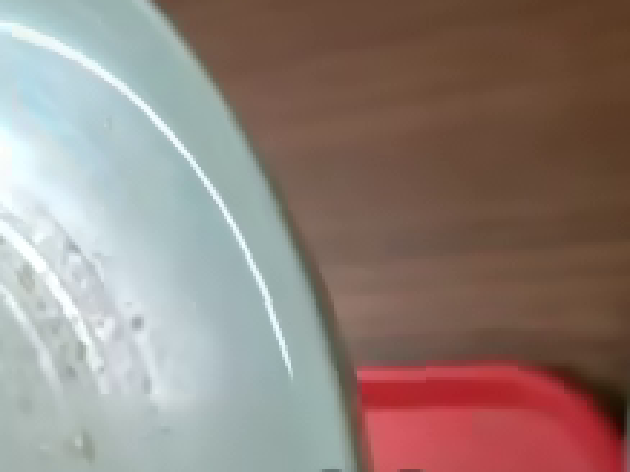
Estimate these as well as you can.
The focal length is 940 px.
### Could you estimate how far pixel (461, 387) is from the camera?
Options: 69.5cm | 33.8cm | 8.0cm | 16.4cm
33.8cm

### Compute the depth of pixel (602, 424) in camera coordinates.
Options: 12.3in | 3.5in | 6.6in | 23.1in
12.3in

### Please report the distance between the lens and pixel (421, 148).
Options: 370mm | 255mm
370mm

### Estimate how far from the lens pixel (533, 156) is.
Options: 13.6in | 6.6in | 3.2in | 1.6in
13.6in

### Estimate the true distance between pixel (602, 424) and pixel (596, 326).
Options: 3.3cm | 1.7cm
3.3cm

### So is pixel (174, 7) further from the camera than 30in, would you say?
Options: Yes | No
No

